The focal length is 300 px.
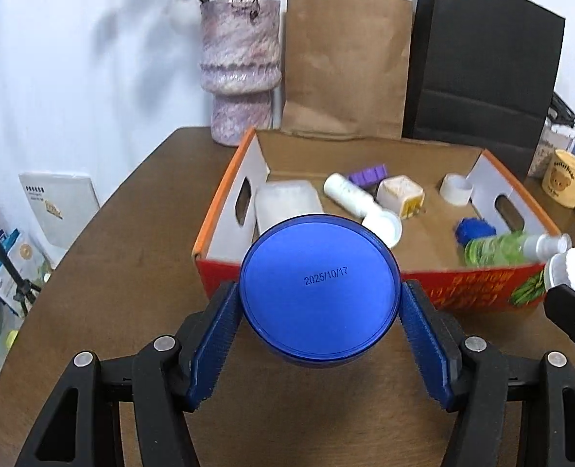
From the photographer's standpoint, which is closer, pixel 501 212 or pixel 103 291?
pixel 103 291

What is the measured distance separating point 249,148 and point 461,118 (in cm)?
32.9

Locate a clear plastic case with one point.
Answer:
(287, 202)

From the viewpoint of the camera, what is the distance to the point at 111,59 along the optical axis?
1.581ft

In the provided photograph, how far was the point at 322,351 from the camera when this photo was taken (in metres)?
0.103

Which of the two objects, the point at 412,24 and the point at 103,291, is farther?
the point at 412,24

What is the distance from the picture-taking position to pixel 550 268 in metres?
0.108

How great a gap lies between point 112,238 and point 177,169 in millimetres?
158

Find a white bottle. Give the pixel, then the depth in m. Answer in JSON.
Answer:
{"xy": [351, 195], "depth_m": 0.326}

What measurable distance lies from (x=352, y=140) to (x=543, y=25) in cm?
39.0

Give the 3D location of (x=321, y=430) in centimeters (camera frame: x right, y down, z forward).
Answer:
(1.9, 13.2, 16.8)

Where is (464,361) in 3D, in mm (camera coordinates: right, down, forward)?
(49, 39, 70)

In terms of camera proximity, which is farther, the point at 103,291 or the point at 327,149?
the point at 327,149

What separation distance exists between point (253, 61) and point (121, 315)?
36.1 cm

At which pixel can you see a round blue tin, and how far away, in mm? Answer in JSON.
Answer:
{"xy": [319, 285], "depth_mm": 118}

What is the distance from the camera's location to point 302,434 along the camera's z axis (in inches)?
6.53

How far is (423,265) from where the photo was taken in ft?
0.910

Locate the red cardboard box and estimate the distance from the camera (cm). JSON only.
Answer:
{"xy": [467, 285], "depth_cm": 19.4}

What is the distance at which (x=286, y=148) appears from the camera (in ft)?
1.220

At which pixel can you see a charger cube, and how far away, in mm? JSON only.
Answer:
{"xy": [399, 195], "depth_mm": 316}

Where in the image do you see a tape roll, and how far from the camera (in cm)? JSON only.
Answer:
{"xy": [455, 190], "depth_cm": 34.5}

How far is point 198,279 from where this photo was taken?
267 mm

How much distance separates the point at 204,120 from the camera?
55.8cm
